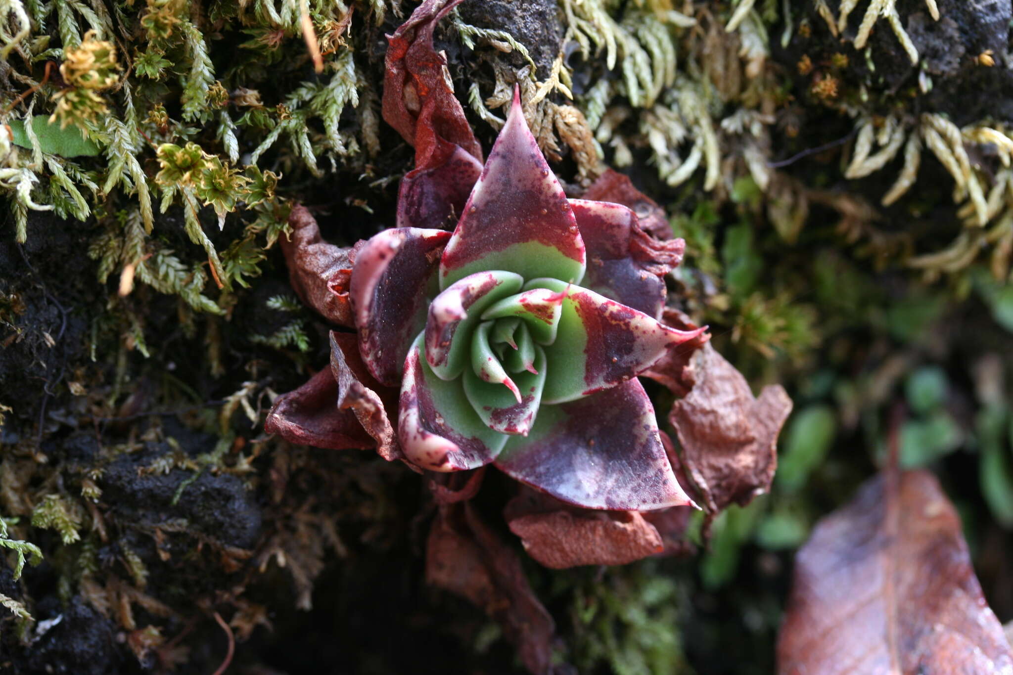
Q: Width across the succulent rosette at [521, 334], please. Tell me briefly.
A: I'd put it at 0.055 m.
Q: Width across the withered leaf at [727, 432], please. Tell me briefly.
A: I'd put it at 0.016 m.
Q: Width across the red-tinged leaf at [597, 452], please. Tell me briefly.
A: I'd put it at 0.015 m.
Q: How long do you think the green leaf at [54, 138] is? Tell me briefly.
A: It comes to about 0.012 m.
